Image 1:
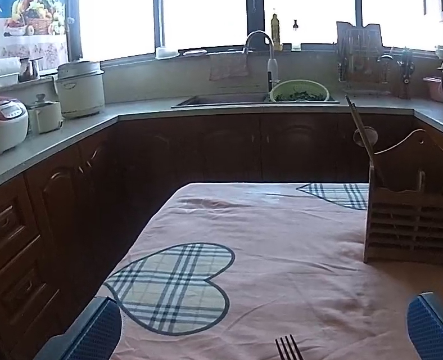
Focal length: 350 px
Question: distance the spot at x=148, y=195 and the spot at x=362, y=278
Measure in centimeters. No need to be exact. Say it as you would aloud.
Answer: One hundred thirty-four centimetres.

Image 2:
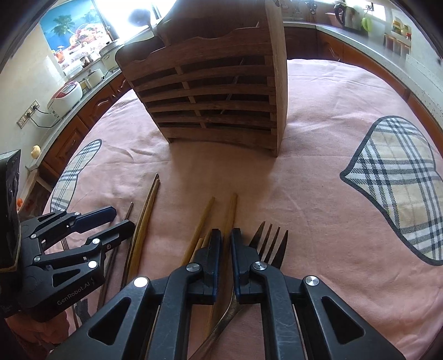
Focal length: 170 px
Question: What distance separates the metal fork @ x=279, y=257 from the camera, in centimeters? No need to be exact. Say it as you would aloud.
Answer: Ten centimetres.

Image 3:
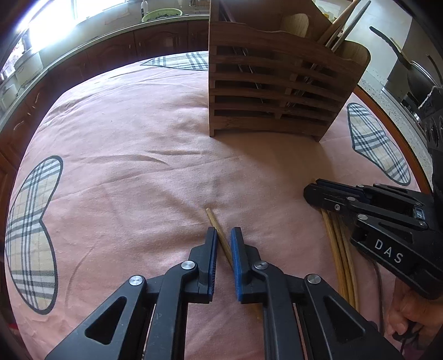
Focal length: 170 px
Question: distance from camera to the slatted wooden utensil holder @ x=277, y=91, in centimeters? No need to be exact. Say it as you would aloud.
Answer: Sixteen centimetres.

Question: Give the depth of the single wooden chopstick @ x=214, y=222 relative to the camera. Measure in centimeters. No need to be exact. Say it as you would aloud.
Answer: Sixteen centimetres.

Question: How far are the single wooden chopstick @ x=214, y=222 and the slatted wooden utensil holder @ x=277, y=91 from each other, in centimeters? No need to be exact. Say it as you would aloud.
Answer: Fifteen centimetres.

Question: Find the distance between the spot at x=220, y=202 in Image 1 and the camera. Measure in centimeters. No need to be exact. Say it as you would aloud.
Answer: Seventy-two centimetres.

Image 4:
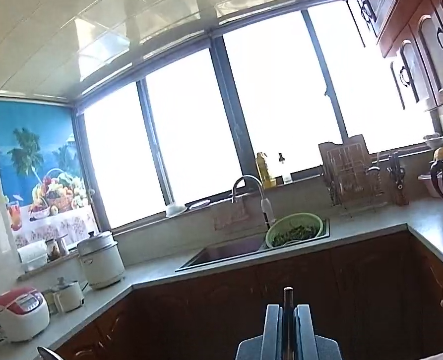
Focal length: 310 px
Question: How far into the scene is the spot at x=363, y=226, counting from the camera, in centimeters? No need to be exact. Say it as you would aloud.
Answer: One hundred sixteen centimetres.

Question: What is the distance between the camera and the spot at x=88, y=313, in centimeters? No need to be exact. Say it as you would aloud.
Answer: One hundred seventeen centimetres.

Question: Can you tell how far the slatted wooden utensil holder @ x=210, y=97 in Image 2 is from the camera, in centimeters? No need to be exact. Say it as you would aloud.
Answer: Twelve centimetres.

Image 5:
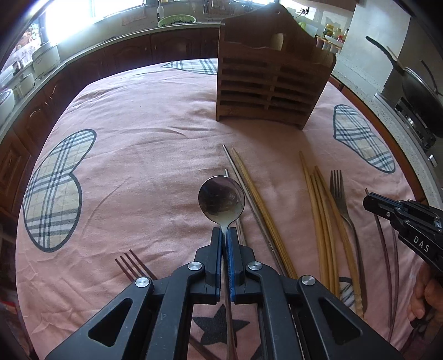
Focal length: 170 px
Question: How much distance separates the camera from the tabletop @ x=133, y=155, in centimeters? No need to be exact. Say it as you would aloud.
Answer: Twenty-four centimetres.

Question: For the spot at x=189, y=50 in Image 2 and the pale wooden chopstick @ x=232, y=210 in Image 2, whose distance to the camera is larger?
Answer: The pale wooden chopstick @ x=232, y=210 in Image 2.

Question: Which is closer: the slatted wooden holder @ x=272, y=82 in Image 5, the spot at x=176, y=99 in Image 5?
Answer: The slatted wooden holder @ x=272, y=82 in Image 5.

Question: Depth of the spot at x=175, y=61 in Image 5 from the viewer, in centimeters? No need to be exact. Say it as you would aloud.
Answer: Forty-one centimetres.

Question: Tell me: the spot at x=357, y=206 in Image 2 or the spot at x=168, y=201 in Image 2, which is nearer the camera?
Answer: The spot at x=357, y=206 in Image 2.

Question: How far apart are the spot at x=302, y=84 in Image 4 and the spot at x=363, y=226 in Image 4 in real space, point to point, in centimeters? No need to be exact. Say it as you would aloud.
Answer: One hundred centimetres.

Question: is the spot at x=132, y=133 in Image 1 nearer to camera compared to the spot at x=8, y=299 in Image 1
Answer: No.

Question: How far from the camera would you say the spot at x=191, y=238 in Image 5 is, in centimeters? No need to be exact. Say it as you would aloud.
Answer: Eighteen centimetres.

